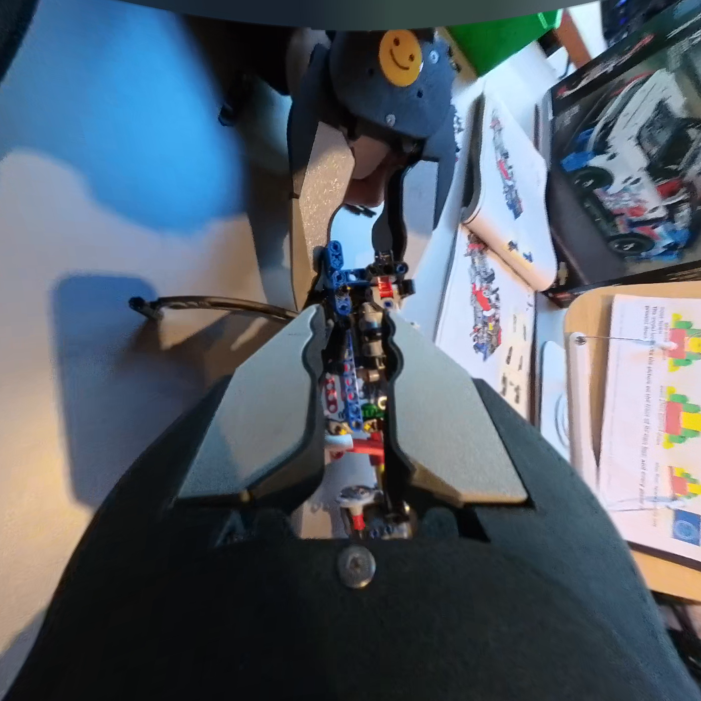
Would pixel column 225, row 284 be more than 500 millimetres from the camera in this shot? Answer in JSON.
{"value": false}
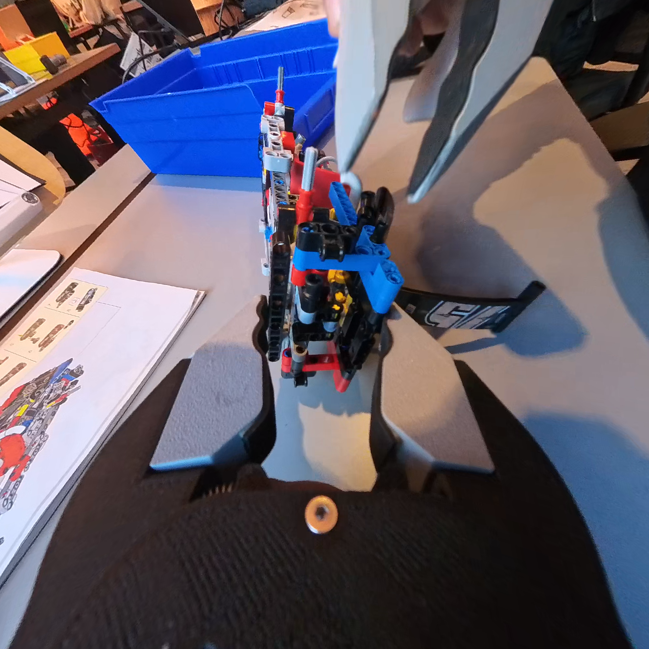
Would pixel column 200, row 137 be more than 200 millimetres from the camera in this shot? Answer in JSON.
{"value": true}
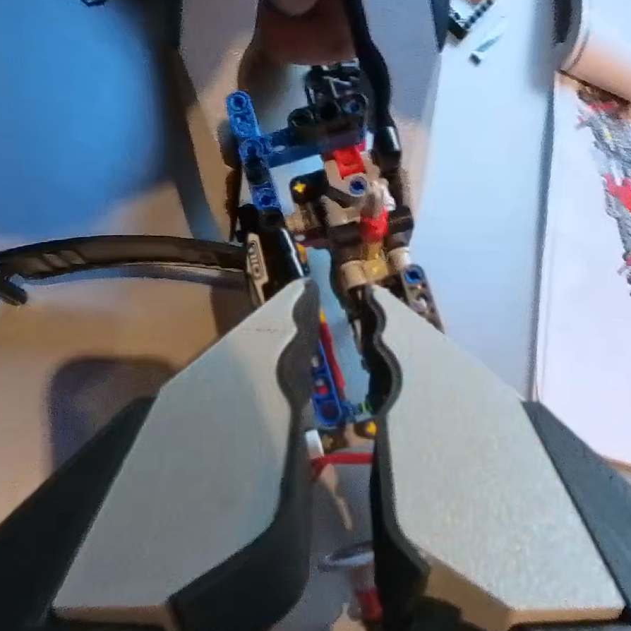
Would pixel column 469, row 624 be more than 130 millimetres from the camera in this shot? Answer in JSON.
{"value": false}
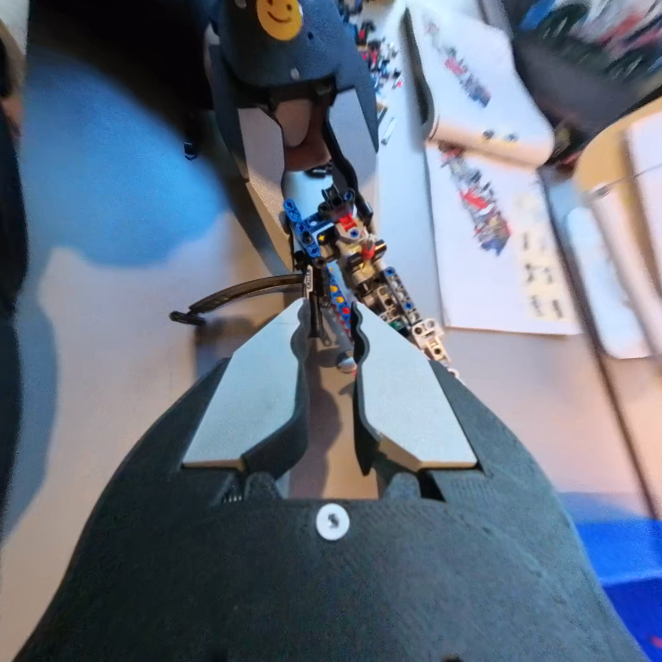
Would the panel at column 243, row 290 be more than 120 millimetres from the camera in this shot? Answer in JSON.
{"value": true}
